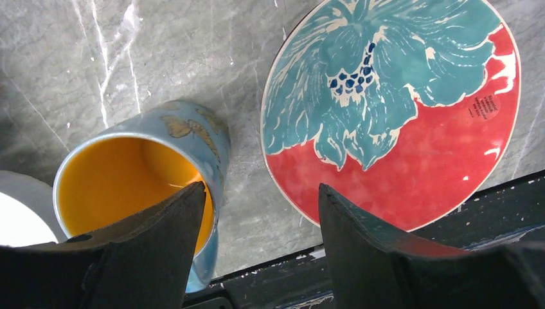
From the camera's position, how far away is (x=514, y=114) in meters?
0.23

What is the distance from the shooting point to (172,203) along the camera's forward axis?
4.27 inches

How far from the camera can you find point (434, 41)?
0.717ft

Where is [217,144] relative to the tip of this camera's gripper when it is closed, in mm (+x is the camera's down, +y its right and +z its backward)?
(-26, -33, -49)

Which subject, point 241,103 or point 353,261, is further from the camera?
point 241,103

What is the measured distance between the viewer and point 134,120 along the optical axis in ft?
0.52

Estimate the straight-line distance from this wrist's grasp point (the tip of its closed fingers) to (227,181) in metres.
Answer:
0.12

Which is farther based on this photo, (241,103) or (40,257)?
(241,103)

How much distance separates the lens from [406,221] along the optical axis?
0.841 feet

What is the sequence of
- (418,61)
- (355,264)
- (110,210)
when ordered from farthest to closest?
(418,61) > (110,210) > (355,264)

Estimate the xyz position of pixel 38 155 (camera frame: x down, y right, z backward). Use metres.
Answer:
(-0.001, -0.209, -0.245)

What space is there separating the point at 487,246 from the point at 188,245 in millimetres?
352

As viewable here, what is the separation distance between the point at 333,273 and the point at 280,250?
0.645 ft

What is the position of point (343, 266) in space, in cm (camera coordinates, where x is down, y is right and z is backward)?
(3.8, 2.5, -9.6)

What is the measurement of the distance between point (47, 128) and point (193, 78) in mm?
135

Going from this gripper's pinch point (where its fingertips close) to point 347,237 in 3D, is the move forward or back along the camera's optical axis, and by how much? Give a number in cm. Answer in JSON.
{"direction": "back", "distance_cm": 5.9}

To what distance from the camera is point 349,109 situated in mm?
234

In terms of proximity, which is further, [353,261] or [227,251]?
[227,251]

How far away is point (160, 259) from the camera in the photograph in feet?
0.30

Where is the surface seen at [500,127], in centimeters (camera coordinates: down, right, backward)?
(-2.4, 19.7, -23.6)

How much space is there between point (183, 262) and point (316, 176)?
0.15 meters

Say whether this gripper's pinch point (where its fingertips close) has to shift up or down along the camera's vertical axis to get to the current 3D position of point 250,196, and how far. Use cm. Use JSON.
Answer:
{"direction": "down", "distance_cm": 2.3}

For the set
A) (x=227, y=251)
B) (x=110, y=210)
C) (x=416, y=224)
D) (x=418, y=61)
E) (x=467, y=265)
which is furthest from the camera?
(x=227, y=251)

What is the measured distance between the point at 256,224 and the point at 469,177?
0.21m

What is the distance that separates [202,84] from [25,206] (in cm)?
15.6

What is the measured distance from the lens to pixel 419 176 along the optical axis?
25.7cm

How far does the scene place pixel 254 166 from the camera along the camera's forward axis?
26.6cm
